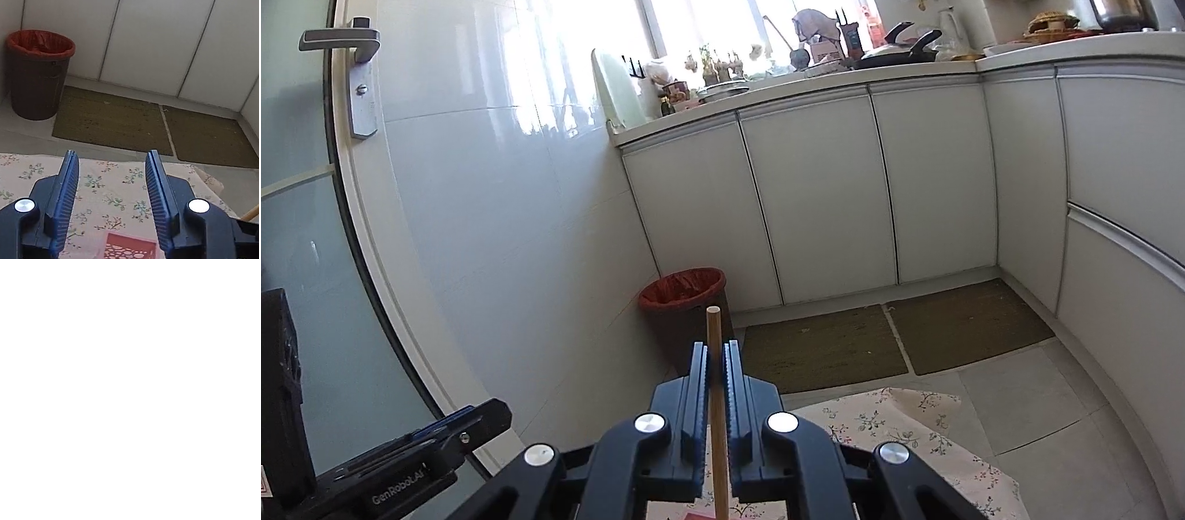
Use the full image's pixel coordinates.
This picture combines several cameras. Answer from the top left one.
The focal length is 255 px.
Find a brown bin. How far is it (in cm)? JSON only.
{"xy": [38, 78], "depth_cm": 88.4}
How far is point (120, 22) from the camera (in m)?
1.061
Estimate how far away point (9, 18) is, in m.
0.879
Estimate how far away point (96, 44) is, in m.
1.114
